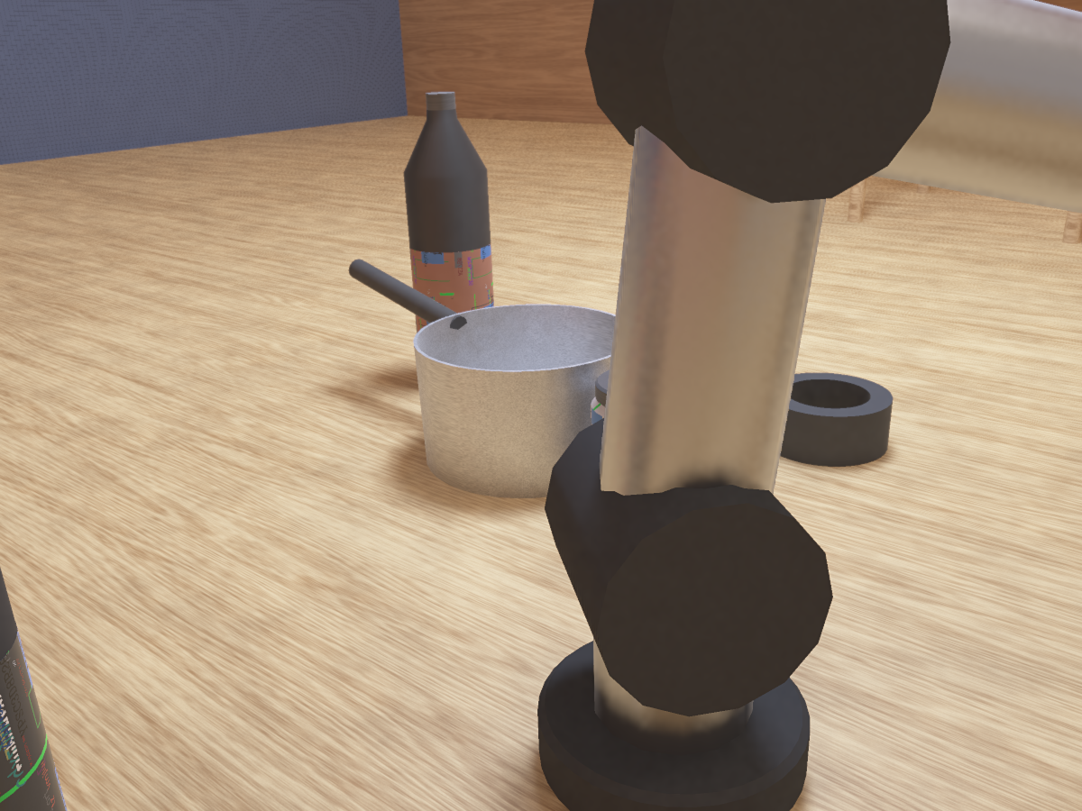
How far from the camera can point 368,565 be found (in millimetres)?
721

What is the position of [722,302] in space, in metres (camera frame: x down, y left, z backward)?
(-0.042, -0.074, -0.393)

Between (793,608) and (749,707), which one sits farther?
(749,707)

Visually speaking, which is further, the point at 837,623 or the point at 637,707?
the point at 837,623

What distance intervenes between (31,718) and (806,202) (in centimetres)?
37.9

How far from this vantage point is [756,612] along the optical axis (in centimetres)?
42.9

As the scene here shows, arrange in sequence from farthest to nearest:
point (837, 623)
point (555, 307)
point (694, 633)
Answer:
point (555, 307) > point (837, 623) > point (694, 633)

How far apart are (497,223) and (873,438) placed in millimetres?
1243

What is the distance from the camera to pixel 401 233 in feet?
6.20

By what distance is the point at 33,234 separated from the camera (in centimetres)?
200.5

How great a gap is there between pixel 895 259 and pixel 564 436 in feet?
3.23

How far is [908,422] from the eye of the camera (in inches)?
37.03

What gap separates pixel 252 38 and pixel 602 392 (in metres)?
3.58

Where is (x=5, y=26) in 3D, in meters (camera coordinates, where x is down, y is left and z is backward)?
(-1.223, 1.726, -3.104)

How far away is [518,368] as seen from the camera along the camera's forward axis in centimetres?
97.4

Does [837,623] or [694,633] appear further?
[837,623]

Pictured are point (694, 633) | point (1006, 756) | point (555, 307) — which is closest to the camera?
point (694, 633)

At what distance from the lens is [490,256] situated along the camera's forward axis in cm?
103.8

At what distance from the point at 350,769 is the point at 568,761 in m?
0.13

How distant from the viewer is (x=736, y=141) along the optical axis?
0.35 meters

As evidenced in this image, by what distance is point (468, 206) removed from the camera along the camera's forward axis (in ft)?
3.25

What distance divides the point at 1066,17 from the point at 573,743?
0.40 meters

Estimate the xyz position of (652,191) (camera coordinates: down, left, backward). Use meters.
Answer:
(-0.088, -0.046, -0.396)
